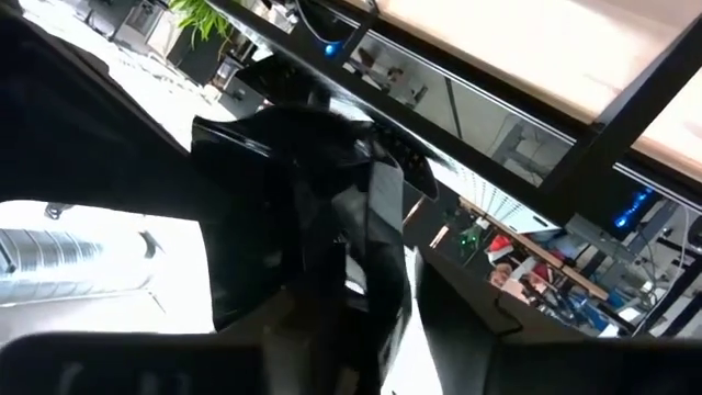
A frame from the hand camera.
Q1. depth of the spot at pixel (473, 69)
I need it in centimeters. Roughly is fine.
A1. 44

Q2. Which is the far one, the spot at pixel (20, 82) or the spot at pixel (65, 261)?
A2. spot at pixel (65, 261)

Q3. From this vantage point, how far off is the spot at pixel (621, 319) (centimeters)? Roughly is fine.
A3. 280

